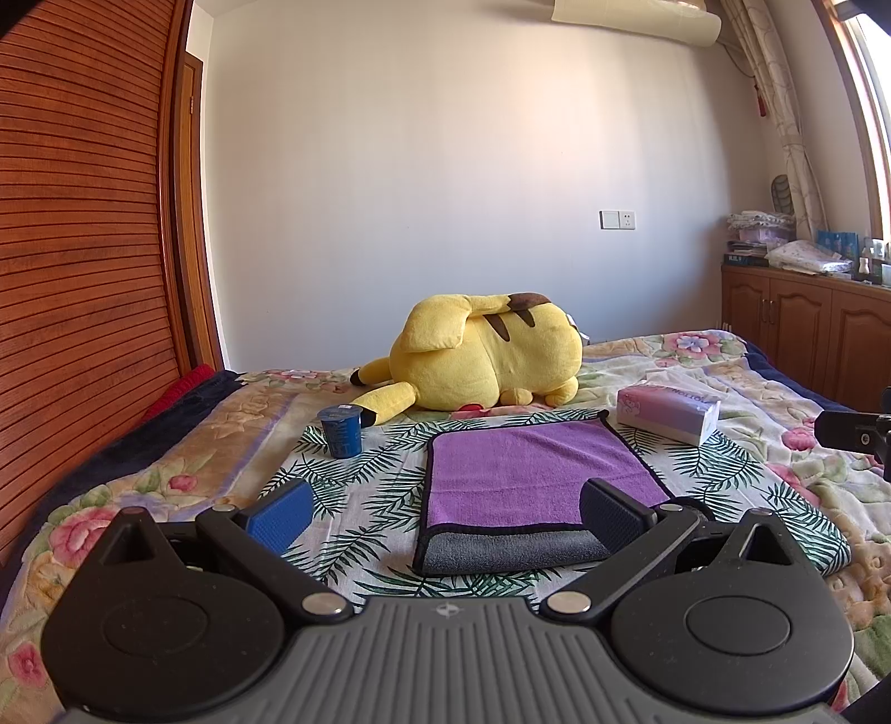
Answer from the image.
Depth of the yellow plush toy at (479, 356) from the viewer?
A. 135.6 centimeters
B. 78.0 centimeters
B
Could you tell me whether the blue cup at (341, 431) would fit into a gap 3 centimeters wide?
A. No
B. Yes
A
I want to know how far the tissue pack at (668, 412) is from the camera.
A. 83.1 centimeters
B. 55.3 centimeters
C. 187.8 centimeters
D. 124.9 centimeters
B
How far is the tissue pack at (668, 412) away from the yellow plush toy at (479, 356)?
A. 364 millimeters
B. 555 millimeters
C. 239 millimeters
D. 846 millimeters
A
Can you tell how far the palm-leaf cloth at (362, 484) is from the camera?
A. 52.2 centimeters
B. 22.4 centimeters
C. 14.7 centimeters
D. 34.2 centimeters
A
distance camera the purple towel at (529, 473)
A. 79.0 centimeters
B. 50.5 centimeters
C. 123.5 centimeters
B
